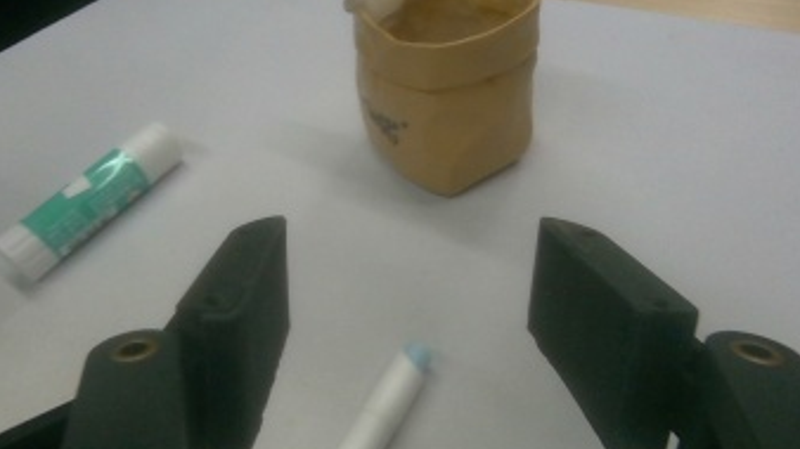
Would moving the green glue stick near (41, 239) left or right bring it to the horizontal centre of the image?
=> Right
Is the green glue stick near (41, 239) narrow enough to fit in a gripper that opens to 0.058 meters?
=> Yes
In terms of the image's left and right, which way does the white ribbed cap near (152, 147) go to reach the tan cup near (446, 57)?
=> Right
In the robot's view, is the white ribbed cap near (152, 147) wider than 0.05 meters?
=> No
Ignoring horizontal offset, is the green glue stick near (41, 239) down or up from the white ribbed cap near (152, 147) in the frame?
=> Down
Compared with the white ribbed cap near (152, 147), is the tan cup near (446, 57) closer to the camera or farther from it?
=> Closer
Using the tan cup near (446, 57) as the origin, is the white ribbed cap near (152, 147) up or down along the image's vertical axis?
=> Down
